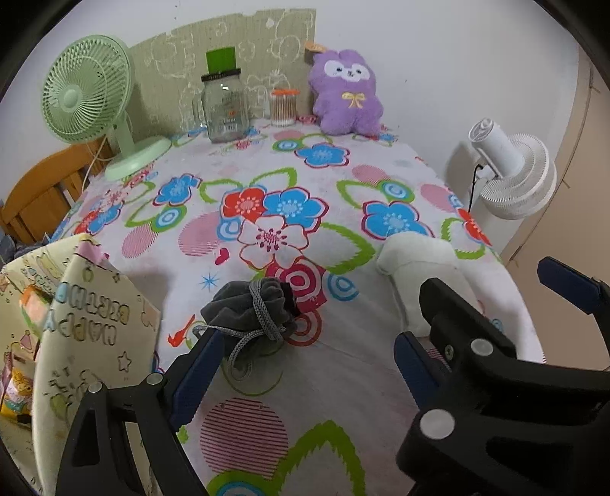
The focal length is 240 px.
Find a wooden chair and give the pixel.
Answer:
(38, 191)

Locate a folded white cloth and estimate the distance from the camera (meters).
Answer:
[419, 263], 0.162 meters

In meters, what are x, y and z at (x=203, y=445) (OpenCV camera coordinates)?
(-0.066, 0.113, 0.105)

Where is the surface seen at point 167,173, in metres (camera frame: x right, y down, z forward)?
(-0.227, -0.151, 0.310)

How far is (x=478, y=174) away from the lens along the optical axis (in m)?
0.46

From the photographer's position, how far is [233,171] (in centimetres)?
29.4

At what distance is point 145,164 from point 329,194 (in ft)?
1.21

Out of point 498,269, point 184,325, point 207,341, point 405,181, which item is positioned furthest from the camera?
point 405,181

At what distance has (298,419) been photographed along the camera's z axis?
0.12 m

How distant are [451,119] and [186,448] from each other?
32.02 inches

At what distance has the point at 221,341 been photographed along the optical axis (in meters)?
0.11

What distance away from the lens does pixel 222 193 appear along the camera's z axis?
0.856 ft

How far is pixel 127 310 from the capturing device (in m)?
0.11

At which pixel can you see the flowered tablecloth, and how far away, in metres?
(305, 179), 0.276 metres

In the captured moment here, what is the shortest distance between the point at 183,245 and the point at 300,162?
195 mm

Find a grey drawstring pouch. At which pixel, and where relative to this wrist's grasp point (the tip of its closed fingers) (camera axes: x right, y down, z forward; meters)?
(252, 313), offset (-0.031, -0.008, -0.001)

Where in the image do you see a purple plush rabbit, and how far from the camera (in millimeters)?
(347, 99), 335 millimeters

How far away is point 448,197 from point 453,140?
45.5 centimetres

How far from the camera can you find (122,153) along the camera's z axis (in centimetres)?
33.6

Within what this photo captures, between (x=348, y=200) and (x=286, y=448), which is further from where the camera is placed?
(x=348, y=200)

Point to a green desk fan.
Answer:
(88, 95)

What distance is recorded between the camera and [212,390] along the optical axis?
13.0 cm
